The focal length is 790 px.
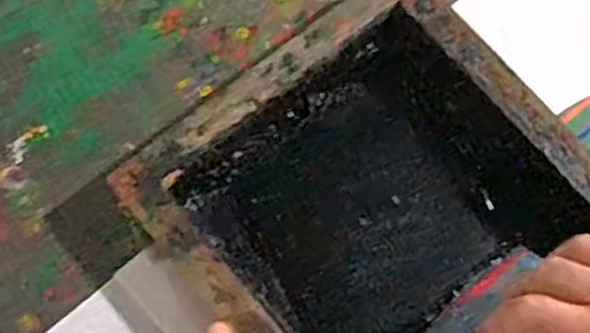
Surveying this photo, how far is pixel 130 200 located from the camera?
0.49 m

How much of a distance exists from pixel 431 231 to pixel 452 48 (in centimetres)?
11.7

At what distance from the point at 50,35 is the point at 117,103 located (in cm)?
7.2

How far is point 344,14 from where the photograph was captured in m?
0.51

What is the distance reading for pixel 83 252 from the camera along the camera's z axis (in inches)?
20.74

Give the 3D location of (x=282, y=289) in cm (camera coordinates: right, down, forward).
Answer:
(-0.8, 7.8, 49.9)

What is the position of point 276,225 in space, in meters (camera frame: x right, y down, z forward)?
(-0.012, 0.038, 0.514)

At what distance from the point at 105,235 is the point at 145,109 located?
0.09 metres

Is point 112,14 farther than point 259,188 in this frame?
Yes

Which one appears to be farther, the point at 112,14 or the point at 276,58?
the point at 112,14

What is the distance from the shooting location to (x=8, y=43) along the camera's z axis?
579mm

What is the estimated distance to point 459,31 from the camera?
49.6cm

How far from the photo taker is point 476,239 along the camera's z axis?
1.646 ft

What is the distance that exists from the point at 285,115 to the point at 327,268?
0.346 ft

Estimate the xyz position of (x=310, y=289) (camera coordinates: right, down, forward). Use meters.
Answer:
(0.010, 0.078, 0.500)

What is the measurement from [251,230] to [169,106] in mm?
107

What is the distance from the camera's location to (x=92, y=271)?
0.52 metres

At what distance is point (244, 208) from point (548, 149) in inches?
7.69

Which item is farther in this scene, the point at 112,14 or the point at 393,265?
the point at 112,14

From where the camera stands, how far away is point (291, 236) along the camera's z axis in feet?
1.68

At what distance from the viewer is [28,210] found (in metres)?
0.54
